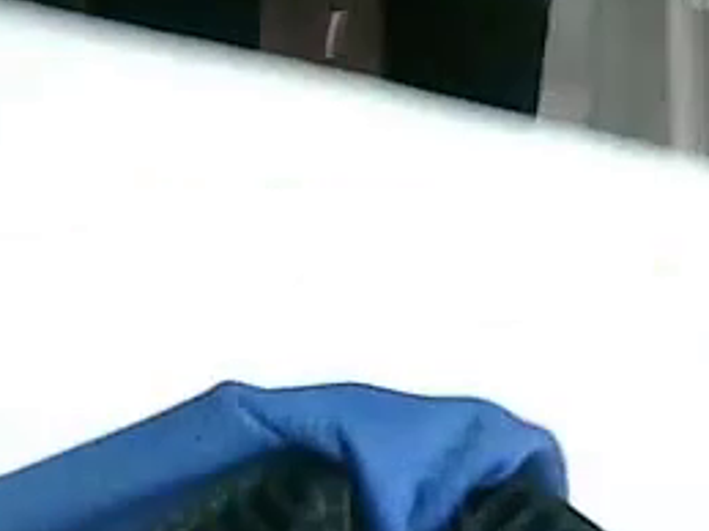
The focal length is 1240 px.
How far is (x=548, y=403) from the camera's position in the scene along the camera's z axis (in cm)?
42.9

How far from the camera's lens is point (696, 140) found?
1.584 m

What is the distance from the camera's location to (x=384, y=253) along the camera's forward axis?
0.460 m

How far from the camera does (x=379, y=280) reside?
1.483ft

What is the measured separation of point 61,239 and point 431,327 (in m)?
0.135

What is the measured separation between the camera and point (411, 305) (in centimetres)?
44.7

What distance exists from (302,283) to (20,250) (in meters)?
0.099

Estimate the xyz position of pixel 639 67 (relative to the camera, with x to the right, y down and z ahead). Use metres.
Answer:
(0.384, -0.268, 1.656)

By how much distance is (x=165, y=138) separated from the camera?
0.480m

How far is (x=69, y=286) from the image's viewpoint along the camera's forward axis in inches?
17.10

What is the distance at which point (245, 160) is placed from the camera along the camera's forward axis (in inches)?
18.84

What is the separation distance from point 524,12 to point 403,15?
112mm

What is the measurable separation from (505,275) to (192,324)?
0.117 meters

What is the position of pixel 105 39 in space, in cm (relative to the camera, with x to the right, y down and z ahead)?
(-10.0, -9.1, 50.8)

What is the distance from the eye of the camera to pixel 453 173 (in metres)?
0.488

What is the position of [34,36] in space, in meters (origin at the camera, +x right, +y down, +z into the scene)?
(-0.128, -0.091, 0.504)

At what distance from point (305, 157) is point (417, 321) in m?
0.085
